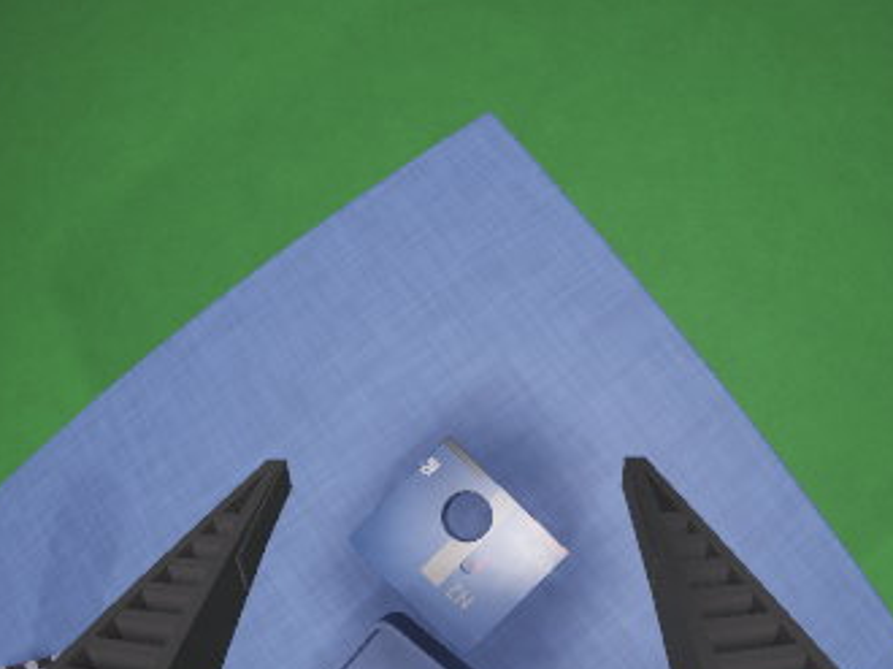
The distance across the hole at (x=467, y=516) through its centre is 2.6 cm.
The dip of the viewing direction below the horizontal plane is 73 degrees.
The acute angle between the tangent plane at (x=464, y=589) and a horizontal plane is 0 degrees.
